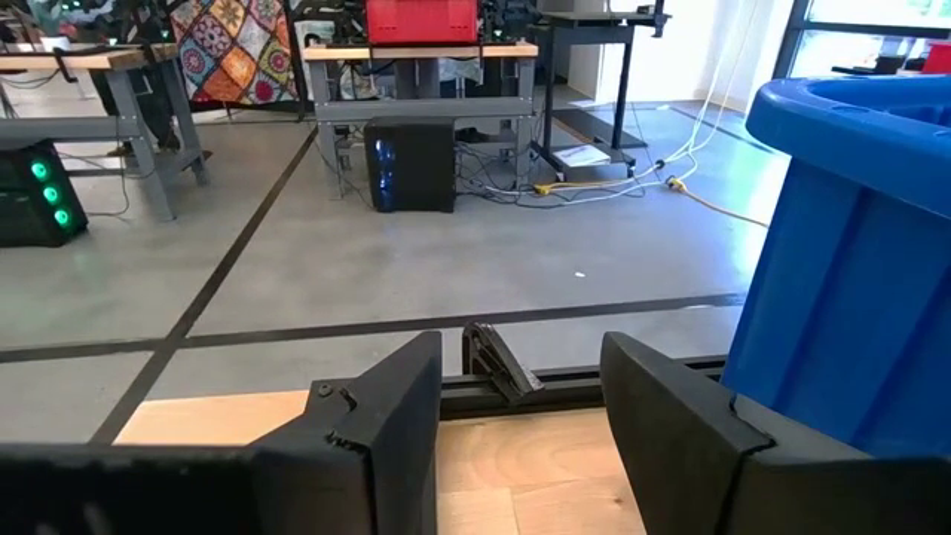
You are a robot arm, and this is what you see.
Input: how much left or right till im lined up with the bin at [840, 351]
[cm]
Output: Right by 10.9 centimetres.
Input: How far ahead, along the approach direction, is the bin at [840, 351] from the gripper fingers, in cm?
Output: 4.3 centimetres.
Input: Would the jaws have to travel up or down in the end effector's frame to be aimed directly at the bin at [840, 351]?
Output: Down.
